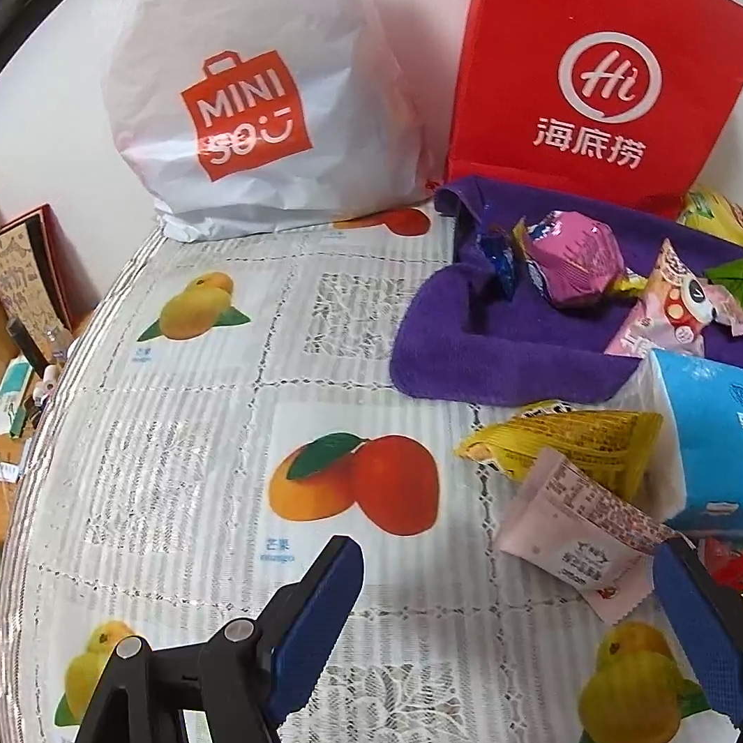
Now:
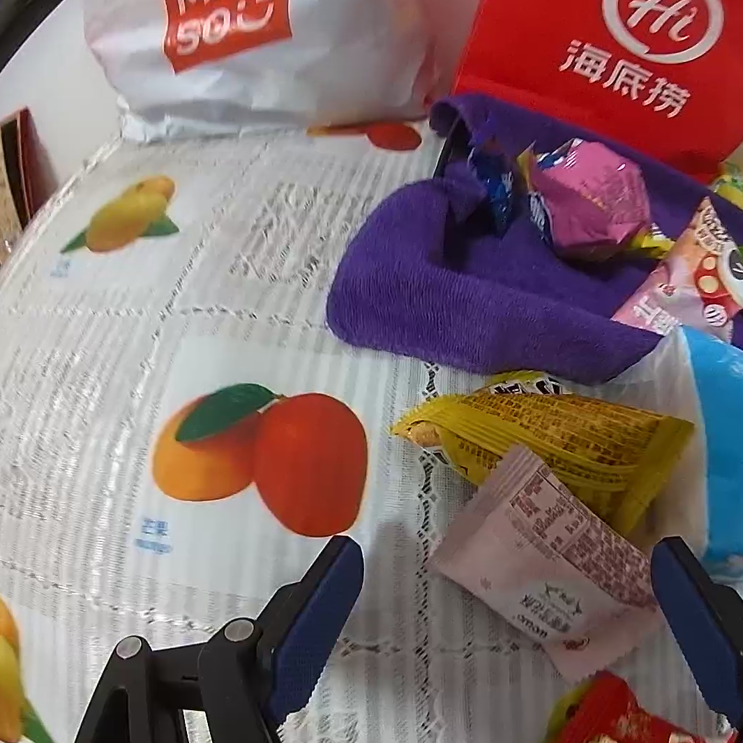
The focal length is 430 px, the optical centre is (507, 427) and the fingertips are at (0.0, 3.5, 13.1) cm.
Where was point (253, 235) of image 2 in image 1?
[315, 320]
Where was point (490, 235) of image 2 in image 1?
[501, 299]
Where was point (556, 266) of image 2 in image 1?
[556, 316]
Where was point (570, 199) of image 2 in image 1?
[559, 265]
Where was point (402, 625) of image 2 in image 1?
[478, 592]
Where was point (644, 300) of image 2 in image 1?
[628, 333]
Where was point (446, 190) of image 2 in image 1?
[465, 272]
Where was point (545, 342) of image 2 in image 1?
[556, 378]
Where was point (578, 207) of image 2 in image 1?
[566, 270]
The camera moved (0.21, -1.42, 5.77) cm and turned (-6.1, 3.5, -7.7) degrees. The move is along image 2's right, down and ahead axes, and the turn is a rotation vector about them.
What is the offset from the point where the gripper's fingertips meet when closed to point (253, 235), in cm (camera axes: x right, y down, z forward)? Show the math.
In image 1: (315, 320)
Lens distortion: too large to triangulate
Estimated depth ≈ 16.7 cm
Right of the camera ≈ -12.4 cm
Down from the camera ≈ -9.3 cm
From the fingertips = (right, down, depth) - fingertips = (-12.4, -9.3, 16.7) - (0.0, 3.5, 13.1) = (-12.4, -12.8, 3.6) cm
Between the fingers? no
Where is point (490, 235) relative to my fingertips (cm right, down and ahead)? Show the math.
In image 1: (501, 299)
Lens distortion: too large to triangulate
Estimated depth ≈ 20.8 cm
Right of the camera ≈ -0.9 cm
Down from the camera ≈ -10.0 cm
From the fingertips = (right, down, depth) - fingertips = (-0.9, -10.0, 20.8) - (0.0, 3.5, 13.1) = (-0.9, -13.5, 7.7) cm
Between the fingers? no
